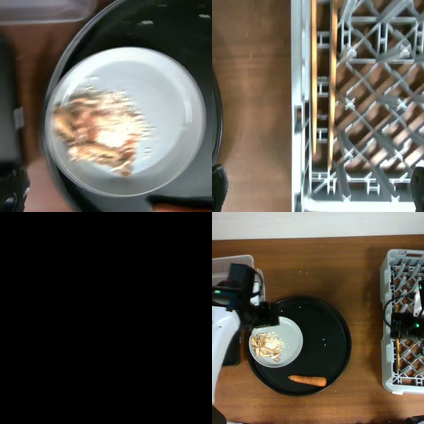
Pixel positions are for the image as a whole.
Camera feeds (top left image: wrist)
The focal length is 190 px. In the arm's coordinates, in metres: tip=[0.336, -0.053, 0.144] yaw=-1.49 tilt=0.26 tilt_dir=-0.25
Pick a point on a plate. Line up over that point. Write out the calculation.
Plate: pixel (170, 112)
Going straight down, the gripper lands at: (112, 109)
Error right in the image: about 0.077 m
Error up in the image: about -0.006 m
Image right, in the arm's axes = (cos(yaw), sin(yaw)) = (cos(-1.49), sin(-1.49)) = (0.081, -0.997)
Image up, in the arm's axes = (-sin(yaw), cos(yaw)) = (0.997, 0.081)
Move = error right * image right + error up * image up = 0.077 * (0.081, -0.997) + (-0.006) * (0.997, 0.081) = (0.000, -0.077) m
Goal = tip + move = (0.336, -0.053) + (0.000, -0.077) = (0.336, -0.130) m
Length of the move = sqrt(0.000^2 + (-0.077)^2) = 0.077 m
Lined up before moving (within 0.02 m)? 0.077 >= 0.02, so no
